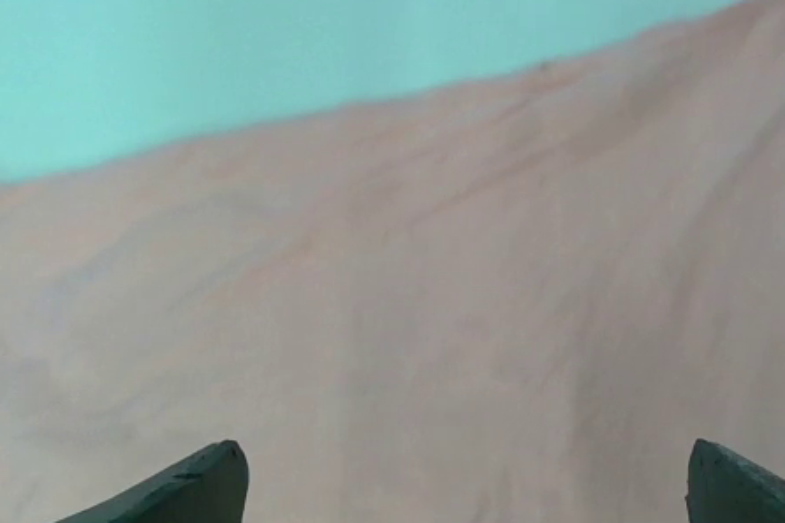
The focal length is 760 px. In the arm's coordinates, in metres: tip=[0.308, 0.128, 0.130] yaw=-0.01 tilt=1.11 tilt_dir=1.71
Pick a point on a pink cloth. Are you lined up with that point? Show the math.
Pink cloth: at (483, 286)
Spot straight below the gripper: (567, 489)
Gap right in the image: about -0.030 m
Gap up in the image: about 0.076 m
Image right, in the arm's axes = (cos(yaw), sin(yaw)) = (cos(-0.01), sin(-0.01)) = (1.000, -0.010)
Image up, in the arm's axes = (-sin(yaw), cos(yaw)) = (0.010, 1.000)
Move = gap right * image right + gap up * image up = -0.030 * (1.000, -0.010) + 0.076 * (0.010, 1.000) = (-0.029, 0.076) m
Goal = tip + move = (0.308, 0.128) + (-0.029, 0.076) = (0.279, 0.204) m
Distance to move = sqrt((-0.029)^2 + 0.076^2) = 0.081 m
Lined up (within 0.02 m)? 0.081 >= 0.02, so no
